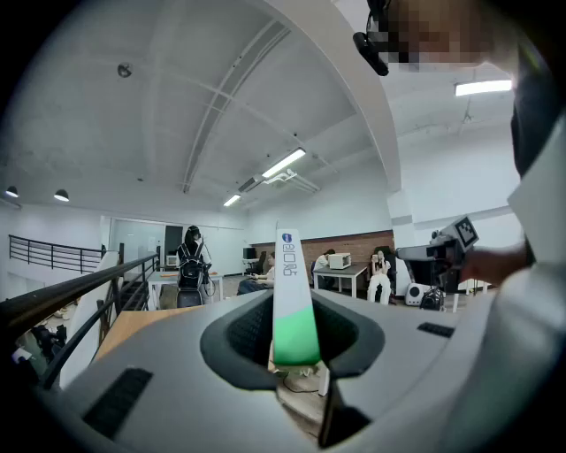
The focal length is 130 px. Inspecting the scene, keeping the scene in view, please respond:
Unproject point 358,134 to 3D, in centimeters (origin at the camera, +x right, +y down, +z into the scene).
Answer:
(148.4, -187.2, 220.9)

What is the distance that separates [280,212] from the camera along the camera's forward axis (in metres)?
4.79

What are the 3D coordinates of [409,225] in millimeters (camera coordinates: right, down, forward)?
(2394, -29, 2029)

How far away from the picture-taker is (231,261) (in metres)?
5.58

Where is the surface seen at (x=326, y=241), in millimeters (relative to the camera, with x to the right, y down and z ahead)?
(1129, 421, 3564)

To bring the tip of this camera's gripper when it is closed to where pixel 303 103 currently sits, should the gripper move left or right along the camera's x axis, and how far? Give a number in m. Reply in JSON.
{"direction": "right", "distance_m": 0.293}

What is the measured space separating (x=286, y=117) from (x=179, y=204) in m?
4.97

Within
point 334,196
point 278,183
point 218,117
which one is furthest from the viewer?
point 278,183

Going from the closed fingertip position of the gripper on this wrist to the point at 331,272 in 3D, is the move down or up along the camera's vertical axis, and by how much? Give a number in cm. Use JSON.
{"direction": "down", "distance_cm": 73.5}

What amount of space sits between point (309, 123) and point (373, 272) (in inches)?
120.71

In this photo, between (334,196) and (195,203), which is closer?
(334,196)

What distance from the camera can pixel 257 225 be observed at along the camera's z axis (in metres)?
5.79

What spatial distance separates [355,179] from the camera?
299.0 cm

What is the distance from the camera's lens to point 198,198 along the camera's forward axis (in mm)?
4972

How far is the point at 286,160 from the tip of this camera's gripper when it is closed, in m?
2.73

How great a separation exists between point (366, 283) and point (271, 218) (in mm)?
3835

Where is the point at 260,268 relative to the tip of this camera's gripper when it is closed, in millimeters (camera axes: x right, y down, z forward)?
(-939, 1499, 4666)

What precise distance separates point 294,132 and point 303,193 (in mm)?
1968

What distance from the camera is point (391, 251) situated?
7.798ft

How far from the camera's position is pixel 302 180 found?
319.0 centimetres

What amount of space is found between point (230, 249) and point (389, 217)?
580.1 centimetres

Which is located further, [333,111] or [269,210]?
[269,210]

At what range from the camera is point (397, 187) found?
2018mm

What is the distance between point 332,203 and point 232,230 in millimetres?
4482

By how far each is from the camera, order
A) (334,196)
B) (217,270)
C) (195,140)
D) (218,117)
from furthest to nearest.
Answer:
(217,270)
(334,196)
(195,140)
(218,117)

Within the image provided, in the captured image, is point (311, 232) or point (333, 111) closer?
point (333, 111)

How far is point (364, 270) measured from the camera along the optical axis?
267.8cm
